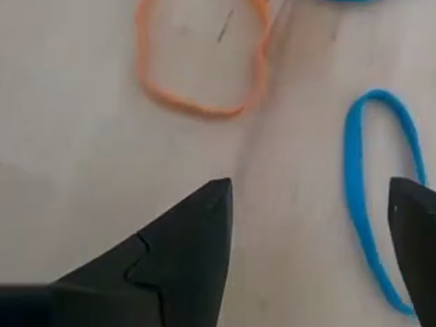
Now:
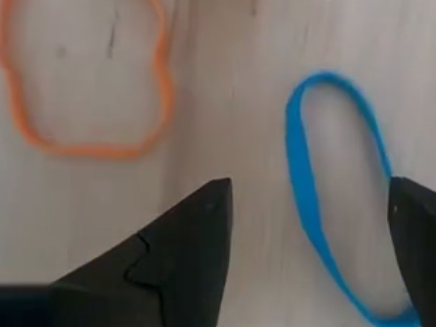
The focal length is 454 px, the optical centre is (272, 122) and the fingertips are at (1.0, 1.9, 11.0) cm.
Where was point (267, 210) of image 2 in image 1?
[322, 190]
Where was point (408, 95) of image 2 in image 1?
out of view
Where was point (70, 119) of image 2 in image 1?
[178, 80]
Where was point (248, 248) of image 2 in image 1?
[301, 218]
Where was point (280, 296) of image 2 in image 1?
[321, 267]
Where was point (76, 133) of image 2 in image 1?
[180, 92]
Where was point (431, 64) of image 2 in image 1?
out of view
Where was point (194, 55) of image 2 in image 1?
[284, 57]
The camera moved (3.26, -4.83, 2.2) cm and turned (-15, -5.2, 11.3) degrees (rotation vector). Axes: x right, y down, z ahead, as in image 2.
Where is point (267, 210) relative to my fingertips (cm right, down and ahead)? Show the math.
In image 1: (322, 190)
Lens distortion: small
With the camera's turn undone = (322, 190) rotated by (15, 5.2, -11.3) degrees = (365, 56)
Parallax in y = 56 − 210 = -154 px
Pixels from centre = 56 − 122 = -66 px
Depth = (focal length × move down − pixels from centre × move ahead) / parallax = (454 × (-4.83) − (-66) × 2.2) / (-154) = (-2192.82 − (-145.2)) / (-154) = -2047.62 / (-154) = 13.3 cm
Right of the camera = (x − centre x) × depth / focal length = (267 − 272) × 13.3 / 454 = -0.1 cm
Down from the camera = (y − centre y) × depth / focal length = (210 − 122) × 13.3 / 454 = 2.6 cm
Offset = (right, down, depth) − fingertips = (-0.1, 2.6, 13.3) − (1.0, 1.9, 11.0) = (-1.1, 0.7, 2.3) cm
Between the fingers? no
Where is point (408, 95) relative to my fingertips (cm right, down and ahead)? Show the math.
In image 1: out of view, so can't triangulate
Depth by eye ≈ 13.8 cm
Right of the camera = (x − centre x) × depth / focal length = (408 − 272) × 13.8 / 454 = 4.1 cm
Down from the camera = (y − centre y) × depth / focal length = (95 − 122) × 13.8 / 454 = -0.8 cm
Offset = (right, down, depth) − fingertips = (4.1, -0.8, 13.8) − (1.0, 1.9, 11.0) = (3.1, -2.7, 2.8) cm
Between the fingers? no
